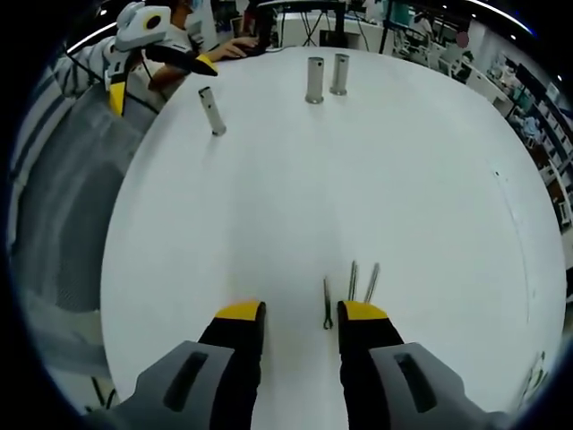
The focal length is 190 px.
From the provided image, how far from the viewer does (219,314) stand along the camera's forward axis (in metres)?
0.09

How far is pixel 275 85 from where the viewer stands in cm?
24.8

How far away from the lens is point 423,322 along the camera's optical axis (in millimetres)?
109

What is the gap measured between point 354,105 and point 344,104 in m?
0.01

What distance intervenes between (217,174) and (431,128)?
29.5cm

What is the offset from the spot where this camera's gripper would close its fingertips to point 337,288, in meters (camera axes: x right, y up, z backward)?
(0.025, 0.012, -0.001)

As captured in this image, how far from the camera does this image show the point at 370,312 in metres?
0.09

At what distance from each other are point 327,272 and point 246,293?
60 millimetres

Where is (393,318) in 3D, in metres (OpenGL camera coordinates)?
(0.073, -0.074, -0.114)

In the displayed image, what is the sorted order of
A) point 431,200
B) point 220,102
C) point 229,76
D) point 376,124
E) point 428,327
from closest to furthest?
point 428,327 < point 431,200 < point 376,124 < point 220,102 < point 229,76

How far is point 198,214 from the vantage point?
0.505ft

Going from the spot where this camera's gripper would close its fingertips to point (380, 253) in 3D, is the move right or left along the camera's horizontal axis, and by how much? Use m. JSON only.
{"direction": "right", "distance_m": 0.061}

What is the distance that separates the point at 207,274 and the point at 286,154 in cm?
13.1

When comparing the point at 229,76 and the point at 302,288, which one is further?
the point at 229,76

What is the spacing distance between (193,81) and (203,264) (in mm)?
409

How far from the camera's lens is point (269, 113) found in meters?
0.21

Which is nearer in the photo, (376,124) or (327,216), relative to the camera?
(327,216)

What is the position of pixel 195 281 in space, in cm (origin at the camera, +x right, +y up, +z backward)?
(-7.9, -4.9, -12.9)

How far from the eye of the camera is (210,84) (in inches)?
10.74

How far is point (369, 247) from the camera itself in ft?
0.45

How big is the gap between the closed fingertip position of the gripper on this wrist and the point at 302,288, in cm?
1.4

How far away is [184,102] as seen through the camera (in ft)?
0.82

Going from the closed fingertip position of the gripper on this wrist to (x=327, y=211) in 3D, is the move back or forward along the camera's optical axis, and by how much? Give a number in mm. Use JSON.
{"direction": "forward", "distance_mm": 26}

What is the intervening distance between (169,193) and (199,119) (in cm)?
12.6

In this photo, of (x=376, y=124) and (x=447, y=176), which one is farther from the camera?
(x=376, y=124)

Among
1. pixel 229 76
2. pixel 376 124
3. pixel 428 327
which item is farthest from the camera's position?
pixel 229 76

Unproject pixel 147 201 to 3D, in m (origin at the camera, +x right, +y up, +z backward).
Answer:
(-0.165, 0.020, -0.164)
